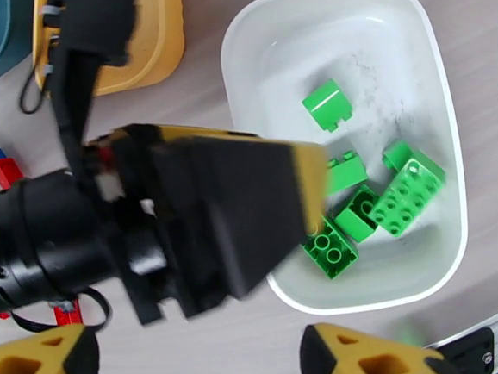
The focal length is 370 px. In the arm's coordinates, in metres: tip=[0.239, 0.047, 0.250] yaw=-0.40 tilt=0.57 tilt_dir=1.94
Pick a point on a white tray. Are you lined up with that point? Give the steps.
White tray: pixel (357, 31)
Going straight down, the gripper lands at: (252, 296)
Gap right in the image ≈ 0.036 m
Gap up in the image ≈ 0.148 m
Image right, in the arm's axes = (cos(yaw), sin(yaw)) = (cos(-0.40), sin(-0.40)) = (0.921, -0.389)
Image up, in the arm's axes = (-sin(yaw), cos(yaw)) = (0.389, 0.921)
Move = gap right * image right + gap up * image up = 0.036 * (0.921, -0.389) + 0.148 * (0.389, 0.921) = (0.091, 0.122) m
New position = tip + move = (0.239, 0.047) + (0.091, 0.122) = (0.330, 0.169) m
Distance to move = sqrt(0.091^2 + 0.122^2) = 0.152 m
Lined up (within 0.02 m)? 0.152 >= 0.02, so no
